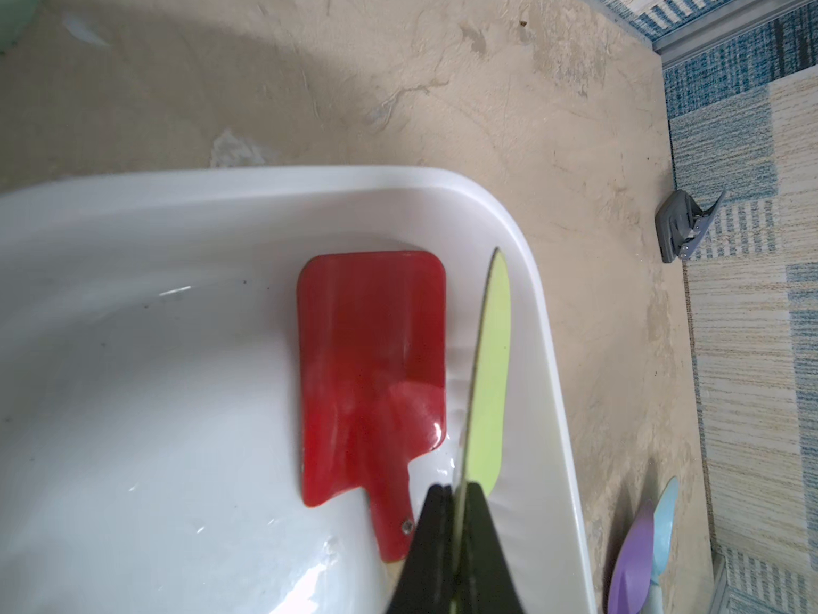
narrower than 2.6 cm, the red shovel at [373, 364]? no
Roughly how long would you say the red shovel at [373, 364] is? 10.7 cm
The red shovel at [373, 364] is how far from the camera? 14.4 cm
